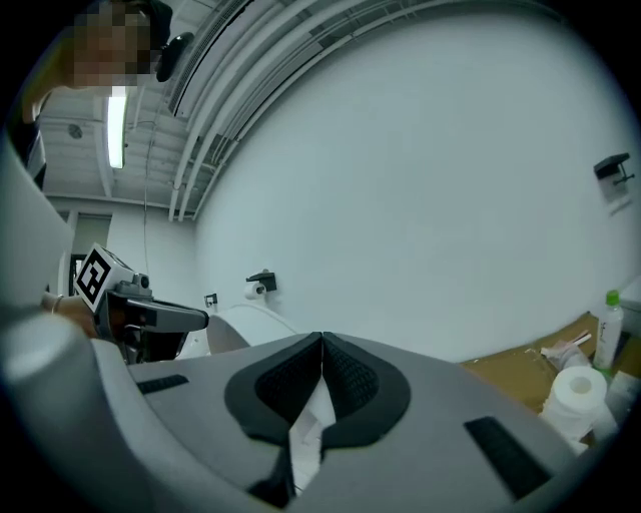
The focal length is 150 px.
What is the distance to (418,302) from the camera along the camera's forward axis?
0.411 metres

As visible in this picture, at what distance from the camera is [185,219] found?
2.143m

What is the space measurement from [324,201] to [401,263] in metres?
0.395

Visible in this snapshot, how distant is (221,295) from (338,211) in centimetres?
139.4

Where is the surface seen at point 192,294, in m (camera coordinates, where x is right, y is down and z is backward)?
(-2.083, 0.574, -1.968)

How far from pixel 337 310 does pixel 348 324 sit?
69 mm

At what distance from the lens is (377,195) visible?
49.1cm

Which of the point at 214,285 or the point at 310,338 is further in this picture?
the point at 214,285

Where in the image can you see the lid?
(246, 323)

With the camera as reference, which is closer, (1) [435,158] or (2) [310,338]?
(2) [310,338]

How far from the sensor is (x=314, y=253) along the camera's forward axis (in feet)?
2.130

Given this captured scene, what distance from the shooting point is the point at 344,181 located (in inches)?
22.38

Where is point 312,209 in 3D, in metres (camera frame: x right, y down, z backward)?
(-0.041, -0.218, -0.660)

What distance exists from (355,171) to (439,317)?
23.08 inches

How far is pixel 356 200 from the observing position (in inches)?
21.21

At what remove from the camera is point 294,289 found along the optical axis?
718 mm

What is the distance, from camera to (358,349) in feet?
0.266

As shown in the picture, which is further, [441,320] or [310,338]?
[441,320]
